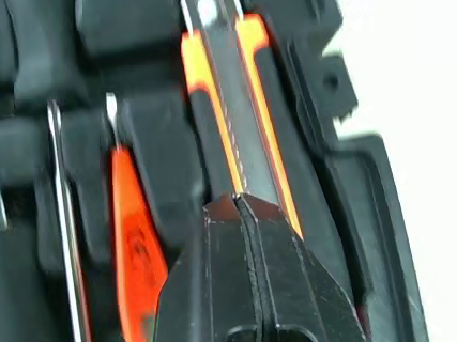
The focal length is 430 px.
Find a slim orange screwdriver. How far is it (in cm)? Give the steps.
Location: (141, 264)
Edges: (116, 259), (163, 256)
Size in the image = √((163 − 116)² + (259 − 256)²) = 47 px
Physical size ≈ 1.5 cm
Depth = focal length × physical size / size in the image = 430 × 1.5 / 47 = 13.7 cm
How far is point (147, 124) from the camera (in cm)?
13.7
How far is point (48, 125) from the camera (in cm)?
13.9
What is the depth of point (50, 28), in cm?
14.2
